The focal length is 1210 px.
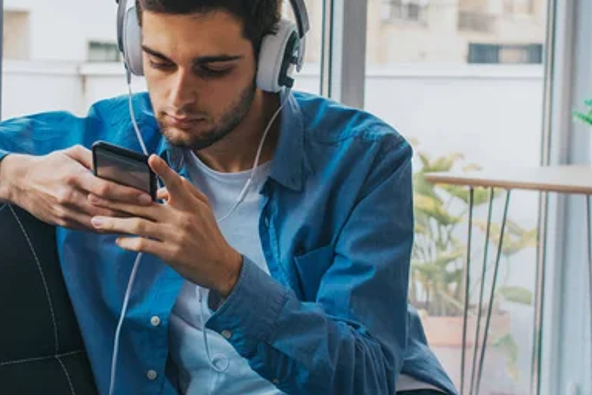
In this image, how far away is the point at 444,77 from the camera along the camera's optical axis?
3106mm

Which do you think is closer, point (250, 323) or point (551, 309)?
point (250, 323)

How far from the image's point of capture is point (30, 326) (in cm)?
161

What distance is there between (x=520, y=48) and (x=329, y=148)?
185 centimetres

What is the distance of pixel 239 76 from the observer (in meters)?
1.62

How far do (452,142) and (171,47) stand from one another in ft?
5.68

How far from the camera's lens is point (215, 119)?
1601mm

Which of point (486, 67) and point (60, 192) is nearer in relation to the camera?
point (60, 192)

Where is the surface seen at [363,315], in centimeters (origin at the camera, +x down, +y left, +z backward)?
(15, -8, -153)

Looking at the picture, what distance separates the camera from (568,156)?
353 centimetres

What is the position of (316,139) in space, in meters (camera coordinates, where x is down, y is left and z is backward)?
(-0.08, -0.03, -1.72)

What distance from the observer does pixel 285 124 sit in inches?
67.4

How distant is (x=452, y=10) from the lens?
10.3ft

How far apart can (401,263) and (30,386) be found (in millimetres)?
515

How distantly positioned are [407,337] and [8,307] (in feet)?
1.74

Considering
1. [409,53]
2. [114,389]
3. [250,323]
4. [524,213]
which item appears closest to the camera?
[250,323]

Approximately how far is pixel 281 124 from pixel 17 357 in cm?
49

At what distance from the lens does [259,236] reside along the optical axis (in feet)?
5.54

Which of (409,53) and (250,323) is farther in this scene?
(409,53)

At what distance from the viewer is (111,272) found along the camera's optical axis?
1680 millimetres

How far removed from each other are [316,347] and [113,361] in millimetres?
347

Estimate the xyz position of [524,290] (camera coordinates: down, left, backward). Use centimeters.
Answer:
(27, -66, -351)

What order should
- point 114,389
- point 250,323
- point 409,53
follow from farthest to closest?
point 409,53
point 114,389
point 250,323
